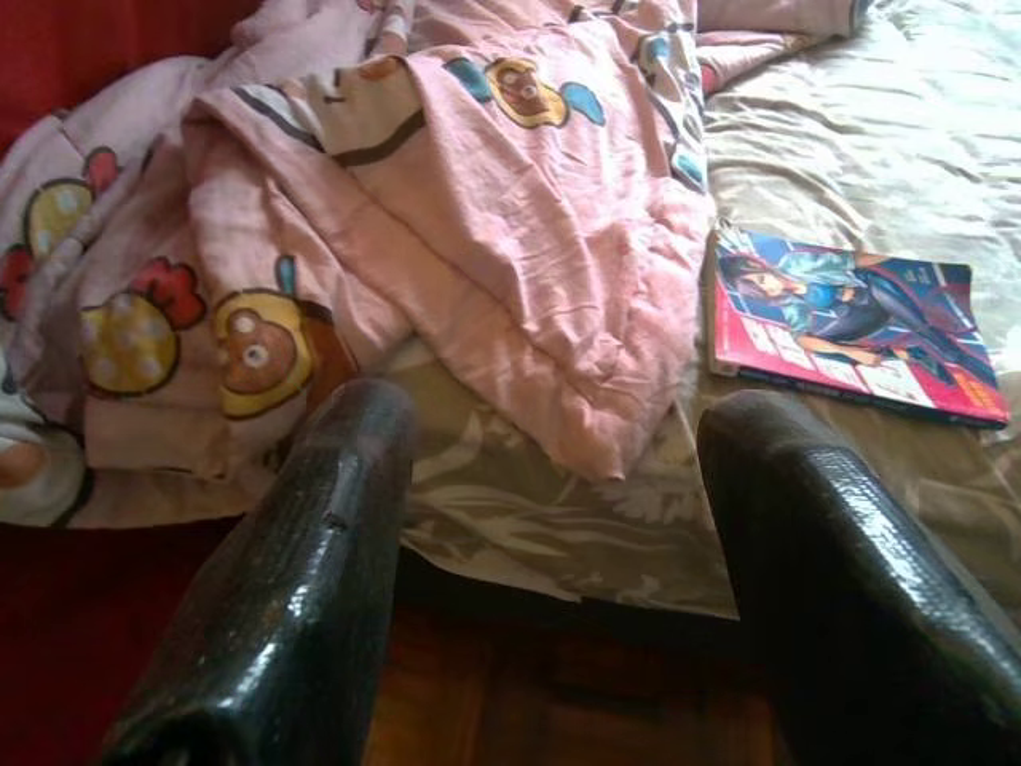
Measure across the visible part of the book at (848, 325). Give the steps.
True size ~ 22.6 cm
Edges: (707, 303), (984, 347)
Size in pixels = sqrt((984 - 707)**2 + (347 - 303)**2) = 280 px
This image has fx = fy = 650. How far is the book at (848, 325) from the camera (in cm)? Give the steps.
Depth = focal length * true size / size in pixels = 650 * 22.6 / 280 = 52.5 cm
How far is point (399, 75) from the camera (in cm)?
45.8
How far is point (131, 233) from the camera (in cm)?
44.8
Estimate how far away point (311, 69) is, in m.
0.54
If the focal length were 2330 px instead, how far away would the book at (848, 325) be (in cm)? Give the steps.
Depth = focal length * true size / size in pixels = 2330 * 22.6 / 280 = 188.1 cm
